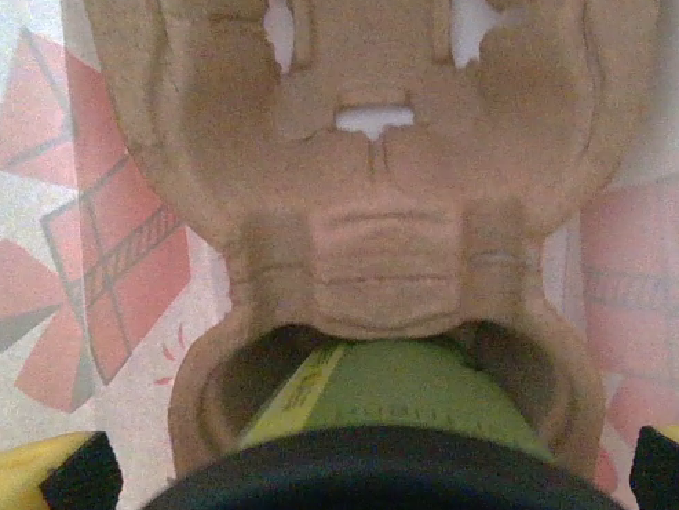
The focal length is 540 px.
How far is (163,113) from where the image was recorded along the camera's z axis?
0.12m

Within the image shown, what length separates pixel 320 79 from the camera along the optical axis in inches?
5.45

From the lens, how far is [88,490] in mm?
88

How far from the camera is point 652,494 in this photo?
8.7 centimetres

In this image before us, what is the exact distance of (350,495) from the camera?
0.06 meters

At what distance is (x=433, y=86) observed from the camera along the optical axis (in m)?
0.14
